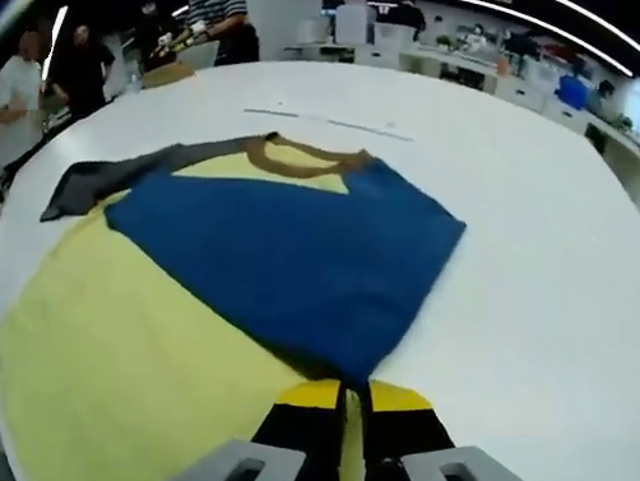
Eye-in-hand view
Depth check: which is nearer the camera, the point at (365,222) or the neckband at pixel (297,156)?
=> the point at (365,222)
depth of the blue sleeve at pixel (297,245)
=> roughly 0.173 metres
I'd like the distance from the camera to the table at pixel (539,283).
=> roughly 0.147 metres
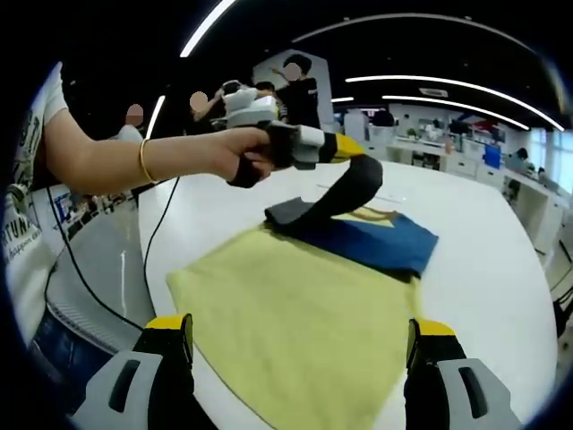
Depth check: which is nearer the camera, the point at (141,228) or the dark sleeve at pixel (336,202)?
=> the dark sleeve at pixel (336,202)
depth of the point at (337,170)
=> roughly 0.815 metres
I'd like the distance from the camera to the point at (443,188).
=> roughly 0.541 metres
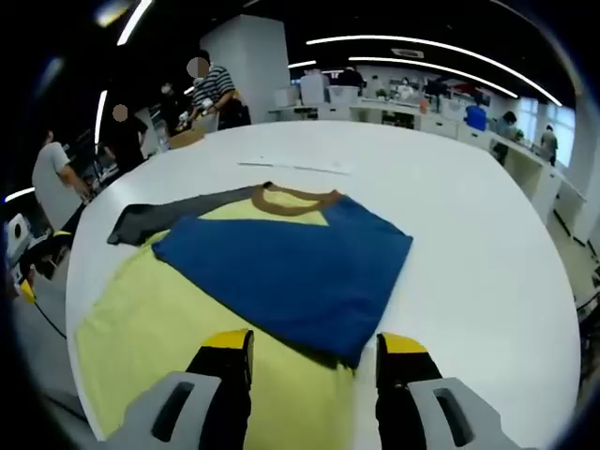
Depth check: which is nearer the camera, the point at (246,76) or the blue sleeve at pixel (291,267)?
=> the blue sleeve at pixel (291,267)
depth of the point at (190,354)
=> roughly 0.124 metres
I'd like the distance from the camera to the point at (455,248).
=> roughly 0.183 metres
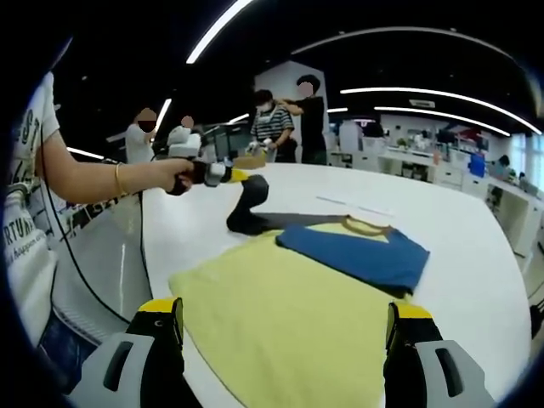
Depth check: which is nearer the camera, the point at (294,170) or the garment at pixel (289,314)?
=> the garment at pixel (289,314)
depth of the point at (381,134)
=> roughly 3.669 metres
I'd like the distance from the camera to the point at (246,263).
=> roughly 0.326 metres
